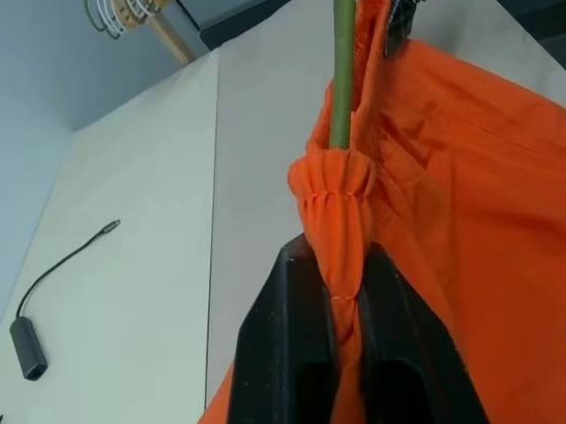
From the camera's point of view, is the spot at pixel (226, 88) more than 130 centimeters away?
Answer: nope
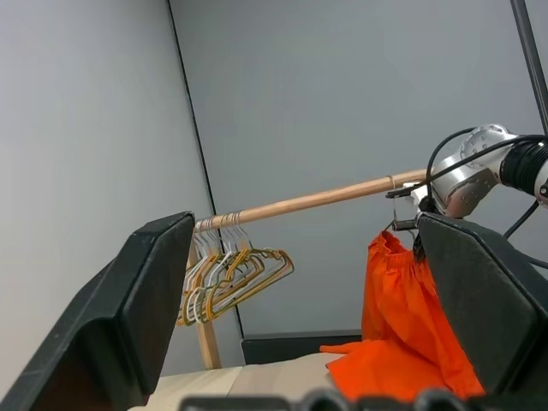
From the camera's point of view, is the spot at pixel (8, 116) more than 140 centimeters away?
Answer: nope
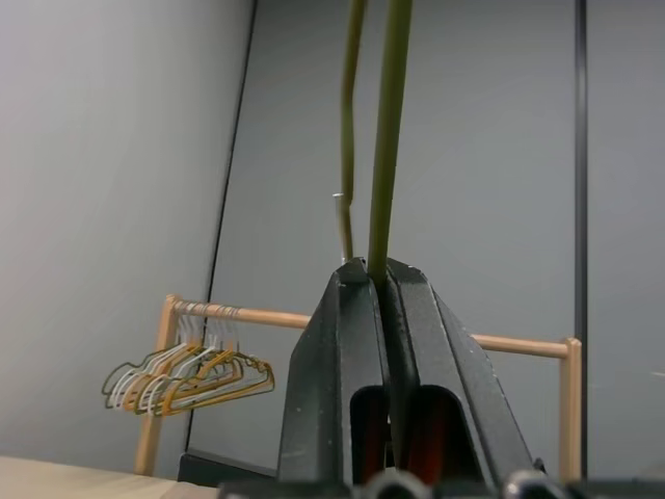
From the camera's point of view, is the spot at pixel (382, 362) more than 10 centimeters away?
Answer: nope
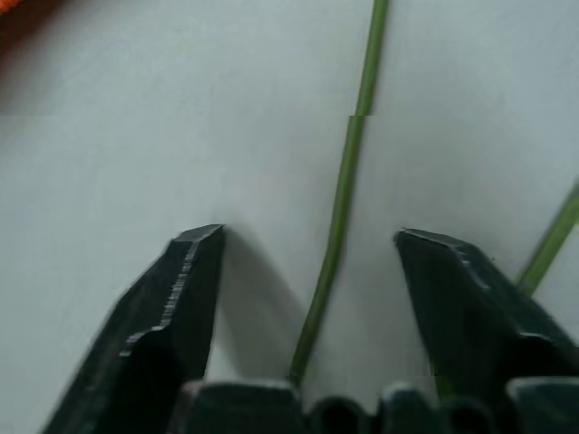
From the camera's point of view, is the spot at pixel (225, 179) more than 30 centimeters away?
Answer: nope
